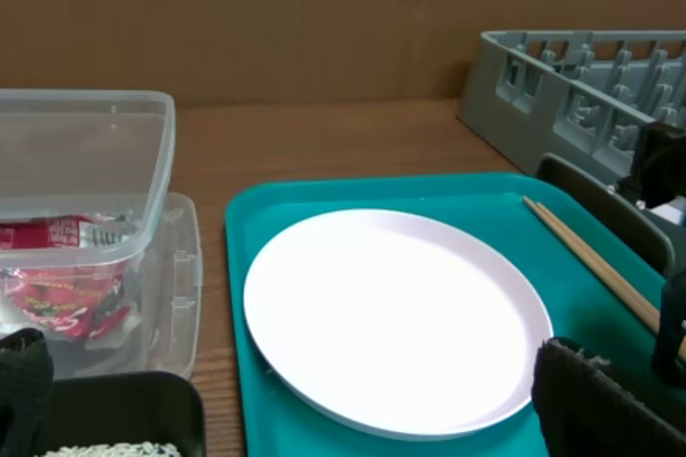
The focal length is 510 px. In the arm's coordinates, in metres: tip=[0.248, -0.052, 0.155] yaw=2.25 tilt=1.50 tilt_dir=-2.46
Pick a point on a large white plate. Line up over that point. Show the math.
Large white plate: pixel (399, 319)
Going straight down, the gripper lands: below the picture
Offset right in the picture ≈ 0.076 m
Offset up in the picture ≈ 0.167 m
Picture right, in the arm's axes = (cos(yaw), sin(yaw)) = (cos(2.25), sin(2.25)) = (-0.628, 0.778)
Picture up, in the arm's axes = (-sin(yaw), cos(yaw)) = (-0.778, -0.628)
Move = offset right · picture right + offset up · picture up = 0.076 · (-0.628, 0.778) + 0.167 · (-0.778, -0.628) = (-0.178, -0.046) m
New position = tip + move = (0.248, -0.052) + (-0.178, -0.046) = (0.070, -0.098) m
Distance to move = √((-0.178)² + (-0.046)²) = 0.184 m
Already lined up (within 0.02 m)? 0.184 ≥ 0.02, so no
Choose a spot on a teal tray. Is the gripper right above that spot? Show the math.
Teal tray: pixel (472, 201)
Going straight down, the gripper lands: below the picture
Offset right in the picture ≈ 0.167 m
Offset up in the picture ≈ 0.317 m
Picture right, in the arm's axes = (cos(yaw), sin(yaw)) = (cos(2.25), sin(2.25)) = (-0.628, 0.778)
Picture up, in the arm's axes = (-sin(yaw), cos(yaw)) = (-0.778, -0.628)
Move = offset right · picture right + offset up · picture up = 0.167 · (-0.628, 0.778) + 0.317 · (-0.778, -0.628) = (-0.352, -0.069) m
New position = tip + move = (0.248, -0.052) + (-0.352, -0.069) = (-0.104, -0.121) m
Distance to move = √((-0.352)² + (-0.069)²) = 0.359 m
Lined up (within 0.02 m)? 0.359 ≥ 0.02, so no
